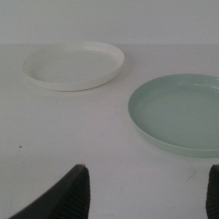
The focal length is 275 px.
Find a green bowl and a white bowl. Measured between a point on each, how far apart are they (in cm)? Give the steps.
Green bowl: at (197, 114), depth ≈ 40.1 cm
White bowl: at (75, 64), depth ≈ 54.1 cm
Offset in the image plane ≈ 22.9 cm
Depth offset = 54.1 - 40.1 = 14.0 cm
Straight-line distance = sqrt(offset in the image plane^2 + depth offset^2) = sqrt(22.9^2 + 14.0^2) = 26.8 cm
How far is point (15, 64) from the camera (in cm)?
54.3
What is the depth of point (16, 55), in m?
0.578
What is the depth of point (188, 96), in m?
0.439
